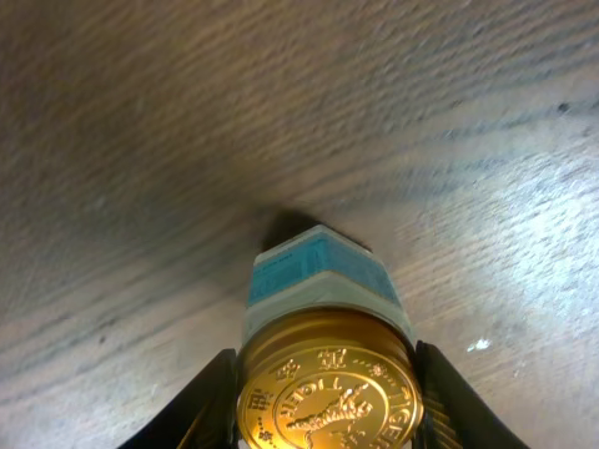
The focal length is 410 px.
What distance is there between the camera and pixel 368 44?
3.97 inches

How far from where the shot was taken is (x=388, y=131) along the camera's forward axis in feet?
0.359

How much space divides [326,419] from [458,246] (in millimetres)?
69

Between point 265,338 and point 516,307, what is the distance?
0.093 m

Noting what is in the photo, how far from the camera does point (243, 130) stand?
4.29 inches

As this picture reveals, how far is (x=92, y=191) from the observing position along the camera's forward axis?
0.115m

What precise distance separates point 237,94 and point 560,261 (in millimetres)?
111

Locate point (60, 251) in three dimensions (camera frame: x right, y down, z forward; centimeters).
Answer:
(-7.2, 0.8, 12.3)

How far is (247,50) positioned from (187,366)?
103 millimetres

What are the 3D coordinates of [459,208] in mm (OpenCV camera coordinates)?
(48, -5, 118)

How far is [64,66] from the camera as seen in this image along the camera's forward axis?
102 millimetres

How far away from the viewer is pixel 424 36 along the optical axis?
0.329ft

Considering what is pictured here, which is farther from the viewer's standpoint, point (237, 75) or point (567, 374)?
point (567, 374)

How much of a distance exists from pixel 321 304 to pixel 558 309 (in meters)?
0.096

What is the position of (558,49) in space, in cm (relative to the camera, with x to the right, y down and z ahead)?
(6.7, -4.5, 10.1)

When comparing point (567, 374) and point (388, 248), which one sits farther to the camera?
point (567, 374)

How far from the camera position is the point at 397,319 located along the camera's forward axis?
0.092m

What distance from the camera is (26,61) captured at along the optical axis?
0.335 ft

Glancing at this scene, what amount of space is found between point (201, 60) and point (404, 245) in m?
0.077

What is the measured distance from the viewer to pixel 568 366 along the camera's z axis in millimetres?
143

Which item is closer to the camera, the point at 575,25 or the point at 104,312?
the point at 575,25
